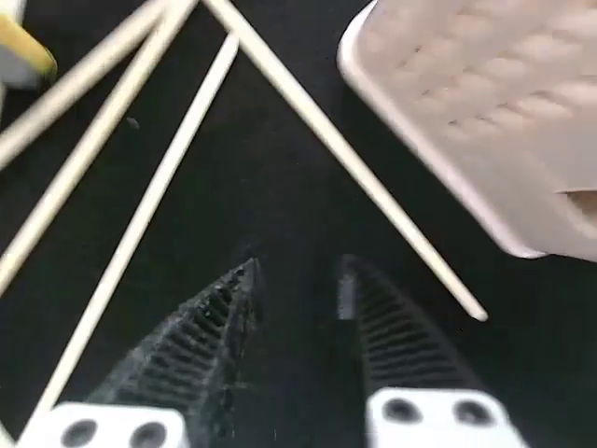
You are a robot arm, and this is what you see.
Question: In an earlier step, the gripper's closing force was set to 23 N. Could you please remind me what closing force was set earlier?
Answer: 23 N

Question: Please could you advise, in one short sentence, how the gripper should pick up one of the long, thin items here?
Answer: Grip it gently near its middle, with the fingers closing across its length.

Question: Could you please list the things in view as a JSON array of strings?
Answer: ["thin wooden sticks", "pale plastic container", "black surface", "gripper fingers", "grey and yellow object"]

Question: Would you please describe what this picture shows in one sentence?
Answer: Several thin, light wooden sticks lie on a black surface beside a pale plastic container, with a gripper's two dark ridged fingers in the foreground.

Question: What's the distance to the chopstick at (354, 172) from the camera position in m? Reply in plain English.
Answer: That's 0.199 m.

